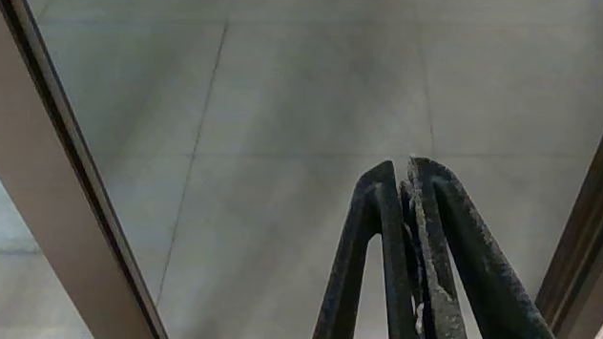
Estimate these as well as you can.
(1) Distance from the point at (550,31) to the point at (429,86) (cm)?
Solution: The vector from the point at (429,86) to the point at (550,31) has a length of 44.8 cm.
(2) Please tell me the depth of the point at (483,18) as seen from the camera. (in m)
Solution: From where the picture was taken, the point at (483,18) is about 1.791 m away.
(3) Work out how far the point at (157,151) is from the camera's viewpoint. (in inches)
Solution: The distance from the camera to the point at (157,151) is 59.2 in.
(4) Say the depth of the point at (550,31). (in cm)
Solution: The distance between the lens and the point at (550,31) is 173.7 cm.
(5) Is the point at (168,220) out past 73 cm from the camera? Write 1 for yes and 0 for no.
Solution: 1
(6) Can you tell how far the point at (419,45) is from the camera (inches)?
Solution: The z-distance from the camera to the point at (419,45) is 67.3 in.
